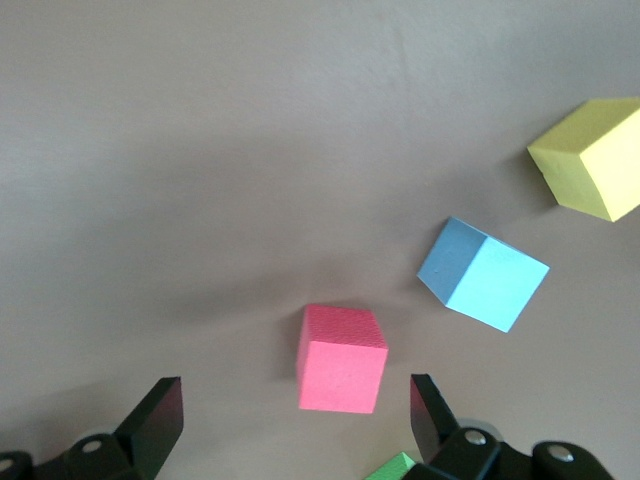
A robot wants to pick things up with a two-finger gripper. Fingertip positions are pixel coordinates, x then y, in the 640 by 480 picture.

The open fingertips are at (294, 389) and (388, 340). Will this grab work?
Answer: Yes

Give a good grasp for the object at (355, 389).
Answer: [[282, 360], [385, 371]]

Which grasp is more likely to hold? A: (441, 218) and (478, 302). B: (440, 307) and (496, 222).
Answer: B

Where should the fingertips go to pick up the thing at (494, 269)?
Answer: [[453, 314], [503, 224]]

